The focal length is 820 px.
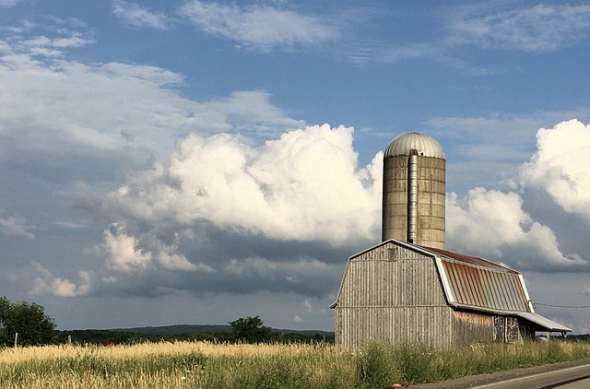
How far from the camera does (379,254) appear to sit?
48000mm

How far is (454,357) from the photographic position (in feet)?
107

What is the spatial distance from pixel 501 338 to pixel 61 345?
27445mm

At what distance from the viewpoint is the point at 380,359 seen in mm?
25250

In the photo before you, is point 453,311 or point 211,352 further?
point 453,311

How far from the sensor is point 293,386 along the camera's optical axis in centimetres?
2173

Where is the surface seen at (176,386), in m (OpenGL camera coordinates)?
(-3.02, -4.90, -20.91)

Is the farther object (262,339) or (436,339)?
(262,339)

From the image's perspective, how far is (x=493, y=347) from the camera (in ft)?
127

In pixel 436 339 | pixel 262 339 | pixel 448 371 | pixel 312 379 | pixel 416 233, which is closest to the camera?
pixel 312 379

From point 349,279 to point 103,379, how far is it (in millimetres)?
25191

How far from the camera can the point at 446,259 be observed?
47.5m

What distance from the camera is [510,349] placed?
128ft

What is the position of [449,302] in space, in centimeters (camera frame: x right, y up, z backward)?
(856, -601, -4547)

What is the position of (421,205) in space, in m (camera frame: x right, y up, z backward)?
(8.39, -0.70, -54.25)

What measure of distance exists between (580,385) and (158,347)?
2129 cm

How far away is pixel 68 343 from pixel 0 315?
28794 mm

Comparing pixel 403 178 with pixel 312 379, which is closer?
pixel 312 379

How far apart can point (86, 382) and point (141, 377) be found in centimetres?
161

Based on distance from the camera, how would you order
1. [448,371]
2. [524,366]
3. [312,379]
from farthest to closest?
[524,366], [448,371], [312,379]

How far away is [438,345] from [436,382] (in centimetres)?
1850

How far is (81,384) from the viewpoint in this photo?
2267 centimetres

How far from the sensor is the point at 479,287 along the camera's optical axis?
51.1 metres
